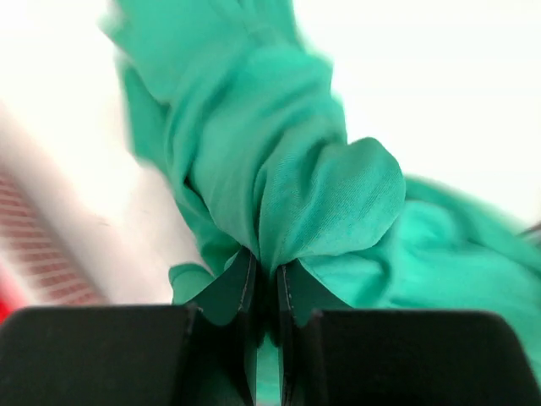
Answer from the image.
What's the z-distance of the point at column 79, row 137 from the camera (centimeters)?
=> ~28.9 centimeters
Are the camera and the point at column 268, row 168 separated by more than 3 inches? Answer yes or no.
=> yes
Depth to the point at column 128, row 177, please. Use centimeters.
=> ~28.8 centimeters
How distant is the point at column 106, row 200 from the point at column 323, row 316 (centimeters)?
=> ~29.7 centimeters
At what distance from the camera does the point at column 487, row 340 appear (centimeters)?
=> ~3.2 centimeters
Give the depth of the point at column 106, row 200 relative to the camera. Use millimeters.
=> ~290 millimeters
